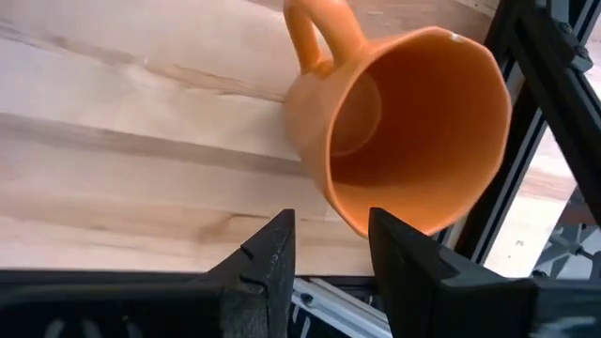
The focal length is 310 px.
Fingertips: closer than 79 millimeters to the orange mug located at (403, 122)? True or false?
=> False
